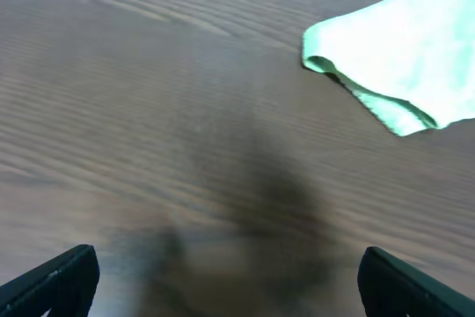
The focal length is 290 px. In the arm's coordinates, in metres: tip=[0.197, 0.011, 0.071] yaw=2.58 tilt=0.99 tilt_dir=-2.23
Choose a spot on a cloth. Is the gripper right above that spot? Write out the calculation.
Cloth: pixel (412, 52)
Where the gripper would land: (205, 287)
Gap right in the picture ≈ 0.201 m
Gap up in the picture ≈ 0.221 m
Picture right, in the arm's axes = (cos(yaw), sin(yaw)) = (cos(2.58), sin(2.58)) = (-0.846, 0.533)
Picture up, in the arm's axes = (-sin(yaw), cos(yaw)) = (-0.533, -0.846)
Move = gap right * picture right + gap up * picture up = 0.201 * (-0.846, 0.533) + 0.221 * (-0.533, -0.846) = (-0.288, -0.080) m
Target = tip + move = (0.197, 0.011) + (-0.288, -0.080) = (-0.091, -0.069) m
Length of the move = sqrt((-0.288)^2 + (-0.080)^2) = 0.299 m
Lined up (within 0.02 m)? 0.299 >= 0.02, so no
